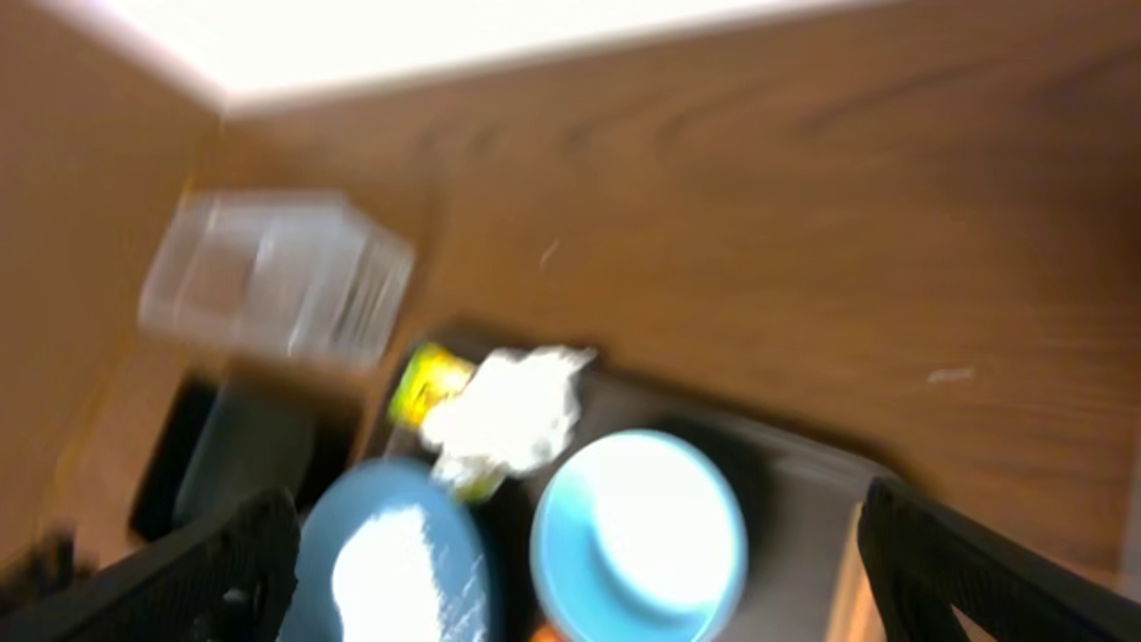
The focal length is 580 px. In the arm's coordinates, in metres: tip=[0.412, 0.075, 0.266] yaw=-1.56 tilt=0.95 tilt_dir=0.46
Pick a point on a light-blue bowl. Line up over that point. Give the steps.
Light-blue bowl: pixel (624, 546)
Going straight down, the gripper lands at: (830, 552)
Offset right in the image: about -0.118 m
Offset up in the image: about 0.004 m
Image right, in the arm's axes = (cos(yaw), sin(yaw)) = (cos(-1.56), sin(-1.56)) = (0.011, -1.000)
Image up, in the arm's axes = (-sin(yaw), cos(yaw)) = (1.000, 0.011)
Move = offset right * image right + offset up * image up = -0.118 * (0.011, -1.000) + 0.004 * (1.000, 0.011) = (0.003, 0.118) m
New position = tip + move = (0.412, 0.075) + (0.003, 0.118) = (0.415, 0.193) m
Distance to move = sqrt(0.003^2 + 0.118^2) = 0.118 m
Lined up before moving (within 0.02 m)? 0.118 >= 0.02, so no
